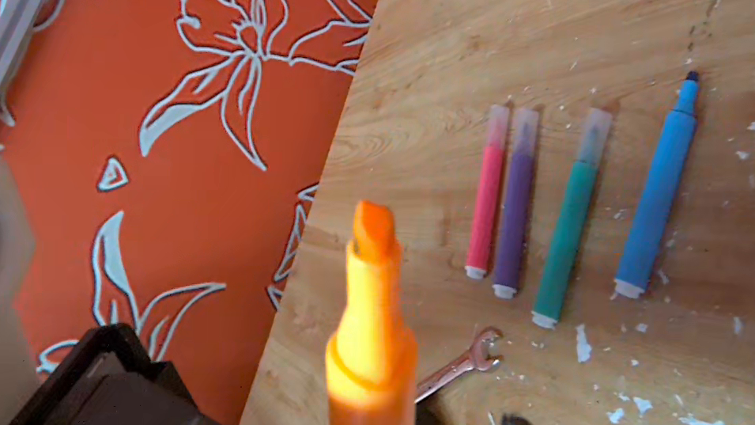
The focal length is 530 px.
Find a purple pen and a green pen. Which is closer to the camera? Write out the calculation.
Purple pen: pixel (526, 120), depth ≈ 40.7 cm
Green pen: pixel (594, 133), depth ≈ 34.2 cm
Comparison: 34.2 < 40.7
Closer to the camera: green pen
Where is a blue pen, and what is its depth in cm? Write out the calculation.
Location: (632, 278)
Opposite edges: (626, 297), (697, 72)
Apparent span = sqrt((697 - 626)^2 + (297 - 72)^2) = 236 px
Actual span ≈ 12.4 cm
Depth = focal length * actual span / apparent span = 530 * 12.4 / 236 = 27.8 cm
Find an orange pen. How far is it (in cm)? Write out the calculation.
Location: (373, 347)
Opposite edges: (329, 413), (413, 416)
Apparent span = sqrt((413 - 329)^2 + (416 - 413)^2) = 84 px
Actual span ≈ 1.3 cm
Depth = focal length * actual span / apparent span = 530 * 1.3 / 84 = 8.2 cm
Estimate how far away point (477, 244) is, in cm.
39.8
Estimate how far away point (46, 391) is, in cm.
15.0
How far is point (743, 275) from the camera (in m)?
0.247
